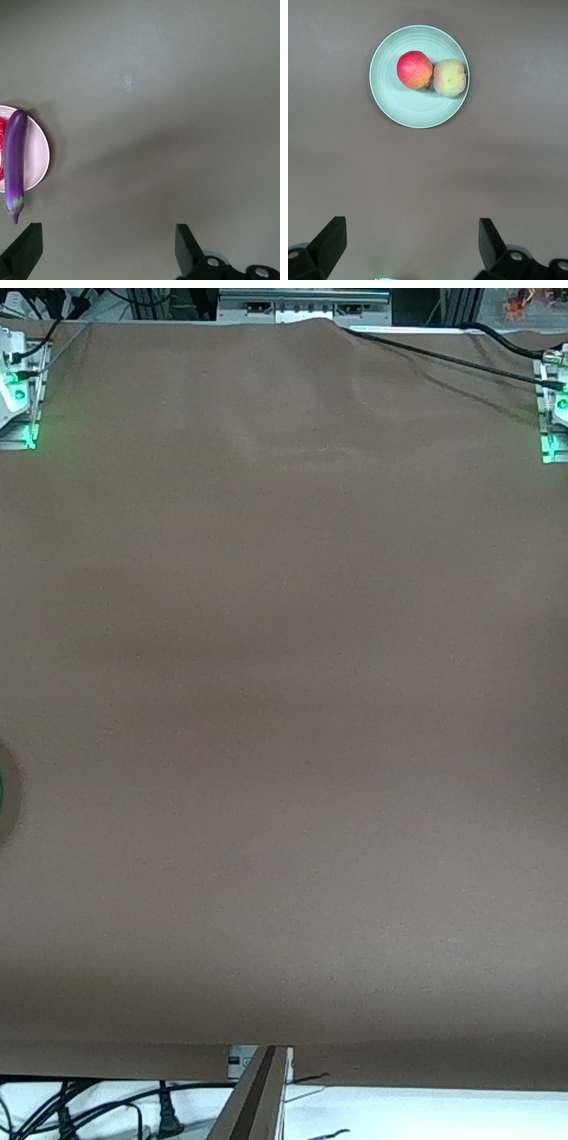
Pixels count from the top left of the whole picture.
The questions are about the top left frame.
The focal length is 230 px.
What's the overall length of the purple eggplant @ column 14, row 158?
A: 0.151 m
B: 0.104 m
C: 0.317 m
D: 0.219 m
D: 0.219 m
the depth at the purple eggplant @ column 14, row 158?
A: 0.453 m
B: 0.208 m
A: 0.453 m
